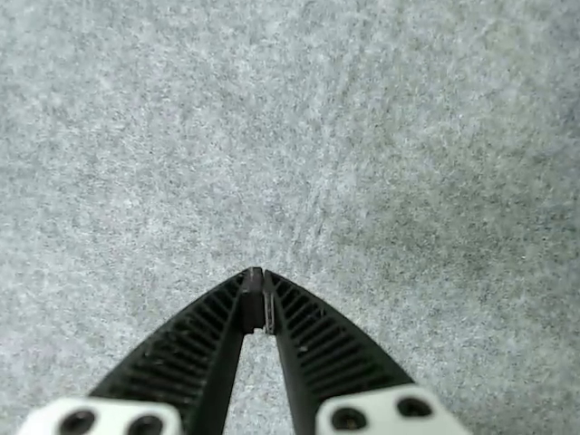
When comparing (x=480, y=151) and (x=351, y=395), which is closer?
(x=351, y=395)

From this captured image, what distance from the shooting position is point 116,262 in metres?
0.198

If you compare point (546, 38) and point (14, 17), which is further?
point (14, 17)

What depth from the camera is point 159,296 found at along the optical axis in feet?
0.645

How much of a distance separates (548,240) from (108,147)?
0.194 metres

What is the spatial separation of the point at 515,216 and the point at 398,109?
2.54 inches

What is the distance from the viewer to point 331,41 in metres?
0.171

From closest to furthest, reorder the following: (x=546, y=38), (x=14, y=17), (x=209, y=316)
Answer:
(x=209, y=316) → (x=546, y=38) → (x=14, y=17)

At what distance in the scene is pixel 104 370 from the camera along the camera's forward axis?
0.207 metres

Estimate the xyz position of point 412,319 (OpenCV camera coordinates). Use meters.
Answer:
(0.058, 0.046, 0.181)

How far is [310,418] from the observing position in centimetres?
7.7

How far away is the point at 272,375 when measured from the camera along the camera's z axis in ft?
0.626

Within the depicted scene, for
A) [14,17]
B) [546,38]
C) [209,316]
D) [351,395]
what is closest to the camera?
[351,395]

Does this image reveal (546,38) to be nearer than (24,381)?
Yes

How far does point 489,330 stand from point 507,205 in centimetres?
5.4

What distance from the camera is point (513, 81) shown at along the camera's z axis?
0.163m

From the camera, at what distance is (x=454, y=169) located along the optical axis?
0.559 ft

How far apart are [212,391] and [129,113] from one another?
14.0cm

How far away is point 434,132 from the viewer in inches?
6.68

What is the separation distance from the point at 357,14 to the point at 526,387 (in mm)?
171

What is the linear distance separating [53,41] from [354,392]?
0.195 meters

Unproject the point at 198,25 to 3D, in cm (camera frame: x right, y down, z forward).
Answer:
(-3.5, -8.0, 17.8)

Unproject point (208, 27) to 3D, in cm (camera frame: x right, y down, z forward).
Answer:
(-3.0, -7.9, 17.7)
